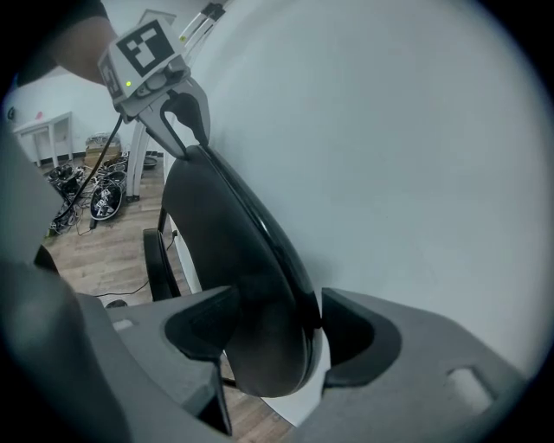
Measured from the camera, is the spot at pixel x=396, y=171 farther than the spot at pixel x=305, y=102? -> no
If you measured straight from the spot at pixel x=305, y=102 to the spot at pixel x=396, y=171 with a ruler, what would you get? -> About 110 mm.
